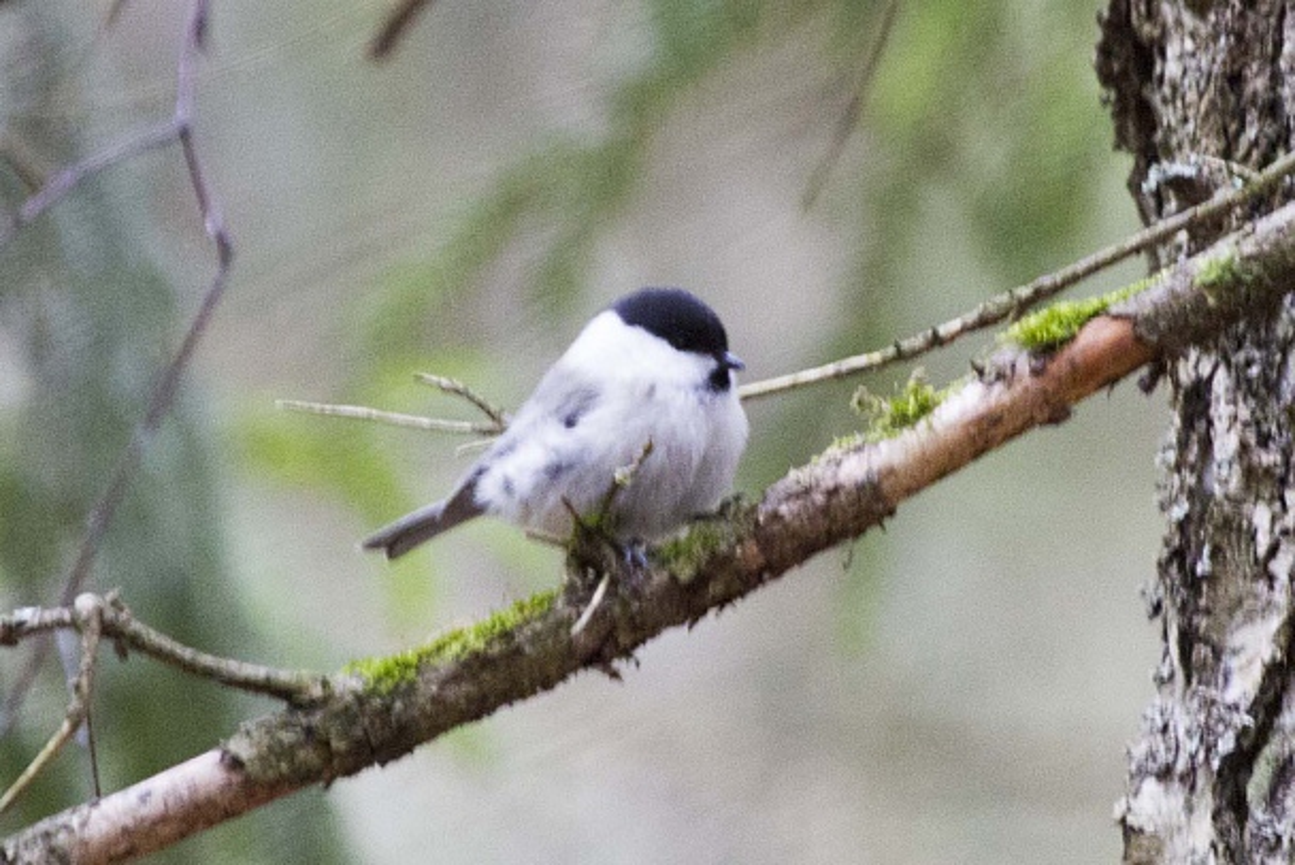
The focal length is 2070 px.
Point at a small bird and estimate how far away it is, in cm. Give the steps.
Position in the image: (612, 433)
Opposite edges: (390, 557), (735, 356)
Size in the image = √((735 − 390)² + (557 − 356)²) = 399 px
Real size ≈ 10.5 cm
Distance = focal length × real size / size in the image = 2070 × 10.5 / 399 = 54.5 cm
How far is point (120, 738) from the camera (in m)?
0.51
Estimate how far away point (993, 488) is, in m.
0.75
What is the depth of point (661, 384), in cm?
54.9
